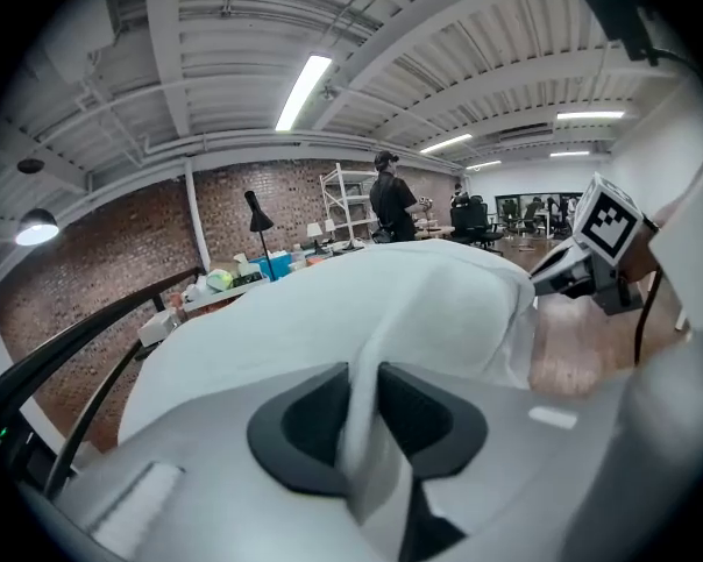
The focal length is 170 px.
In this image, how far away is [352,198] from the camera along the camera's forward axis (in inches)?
106.70

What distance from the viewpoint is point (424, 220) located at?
4311mm

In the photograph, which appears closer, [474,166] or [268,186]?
[268,186]

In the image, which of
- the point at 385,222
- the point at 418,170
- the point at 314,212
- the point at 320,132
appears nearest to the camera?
the point at 385,222

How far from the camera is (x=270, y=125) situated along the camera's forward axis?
2133 mm

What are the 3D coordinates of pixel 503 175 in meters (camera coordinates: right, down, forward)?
(4.971, -3.487, 4.119)

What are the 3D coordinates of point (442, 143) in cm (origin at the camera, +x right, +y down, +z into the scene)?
(189.0, -287.8, 285.1)

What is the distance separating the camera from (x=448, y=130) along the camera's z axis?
10.463 ft

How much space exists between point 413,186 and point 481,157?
3038 millimetres

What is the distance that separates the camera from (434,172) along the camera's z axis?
4919mm

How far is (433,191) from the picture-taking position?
16.205 feet

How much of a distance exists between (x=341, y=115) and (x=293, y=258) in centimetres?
297.7

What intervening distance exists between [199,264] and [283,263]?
209.7 cm

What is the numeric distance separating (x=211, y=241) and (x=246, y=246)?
20.84 inches

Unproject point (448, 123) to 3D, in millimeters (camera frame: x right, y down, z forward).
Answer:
(2176, -3572, 2849)

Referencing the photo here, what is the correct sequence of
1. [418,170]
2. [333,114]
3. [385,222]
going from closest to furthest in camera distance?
[385,222] < [333,114] < [418,170]

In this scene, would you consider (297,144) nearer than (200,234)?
No

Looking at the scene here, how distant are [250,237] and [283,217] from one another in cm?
63.3

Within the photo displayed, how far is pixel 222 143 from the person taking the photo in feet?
5.70

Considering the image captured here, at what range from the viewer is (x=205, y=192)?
2.01m

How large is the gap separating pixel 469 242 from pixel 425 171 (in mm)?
3280

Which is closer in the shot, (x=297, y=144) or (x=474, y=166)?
(x=297, y=144)

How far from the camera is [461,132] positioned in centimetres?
300.5
